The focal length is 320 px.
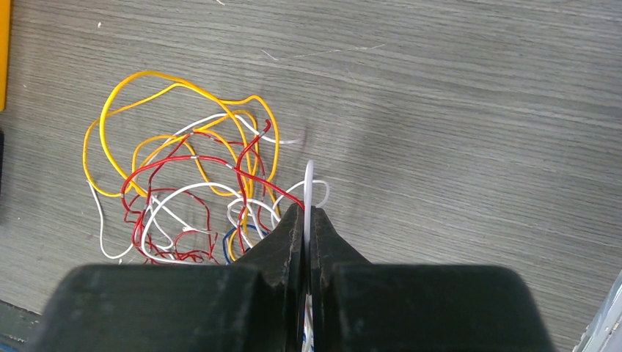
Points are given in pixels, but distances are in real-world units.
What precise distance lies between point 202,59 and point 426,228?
192mm

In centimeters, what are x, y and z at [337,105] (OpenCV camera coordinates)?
(1.6, -4.6, 20.5)

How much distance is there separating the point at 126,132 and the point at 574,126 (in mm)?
302

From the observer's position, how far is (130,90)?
0.236 m

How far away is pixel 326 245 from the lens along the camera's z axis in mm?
95

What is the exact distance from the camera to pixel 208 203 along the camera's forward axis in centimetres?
24.6

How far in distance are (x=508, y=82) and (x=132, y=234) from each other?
0.986ft

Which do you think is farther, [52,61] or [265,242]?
[52,61]

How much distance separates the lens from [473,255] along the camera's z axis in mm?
211

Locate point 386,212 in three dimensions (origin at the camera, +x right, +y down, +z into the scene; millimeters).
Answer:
(50, 24, 217)

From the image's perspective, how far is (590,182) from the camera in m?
0.184

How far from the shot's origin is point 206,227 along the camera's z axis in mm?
253

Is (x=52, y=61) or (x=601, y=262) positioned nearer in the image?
(x=601, y=262)

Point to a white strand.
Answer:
(309, 179)

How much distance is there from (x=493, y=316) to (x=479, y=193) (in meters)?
0.190

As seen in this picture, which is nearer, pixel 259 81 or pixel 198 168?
pixel 259 81

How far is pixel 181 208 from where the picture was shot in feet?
0.831

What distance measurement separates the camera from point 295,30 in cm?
19.9
